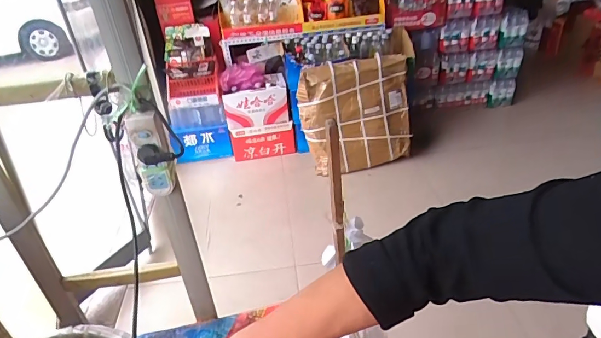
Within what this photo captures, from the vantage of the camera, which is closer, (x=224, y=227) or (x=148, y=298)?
(x=148, y=298)

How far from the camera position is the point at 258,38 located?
2510 millimetres

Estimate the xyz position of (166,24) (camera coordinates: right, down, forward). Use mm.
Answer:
(-761, -824, 2351)

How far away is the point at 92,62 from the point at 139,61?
1.232 m

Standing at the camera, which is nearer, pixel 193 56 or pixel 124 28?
pixel 124 28

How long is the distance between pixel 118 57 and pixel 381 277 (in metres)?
0.554

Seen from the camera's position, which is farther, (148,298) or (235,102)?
(235,102)

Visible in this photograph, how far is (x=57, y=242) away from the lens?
72.46 inches

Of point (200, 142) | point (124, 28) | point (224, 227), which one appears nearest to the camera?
point (124, 28)

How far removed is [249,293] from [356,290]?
1.462 meters

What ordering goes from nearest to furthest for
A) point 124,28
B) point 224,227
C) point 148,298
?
1. point 124,28
2. point 148,298
3. point 224,227

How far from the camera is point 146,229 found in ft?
6.121

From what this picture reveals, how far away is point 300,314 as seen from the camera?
39.4 cm

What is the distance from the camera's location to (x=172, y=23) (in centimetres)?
234.6

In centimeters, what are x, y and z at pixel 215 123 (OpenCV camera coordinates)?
(-52.7, -28.3, 256.0)

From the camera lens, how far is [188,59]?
2365 mm

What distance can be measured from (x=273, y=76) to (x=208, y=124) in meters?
0.504

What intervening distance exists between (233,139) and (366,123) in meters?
0.837

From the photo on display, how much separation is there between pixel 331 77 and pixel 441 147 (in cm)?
94.8

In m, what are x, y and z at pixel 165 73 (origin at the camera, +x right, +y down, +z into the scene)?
(-0.762, -0.540, 2.324)

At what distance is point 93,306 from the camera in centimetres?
178.5

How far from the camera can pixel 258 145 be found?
2630 millimetres

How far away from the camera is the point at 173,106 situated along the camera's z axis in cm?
241.6
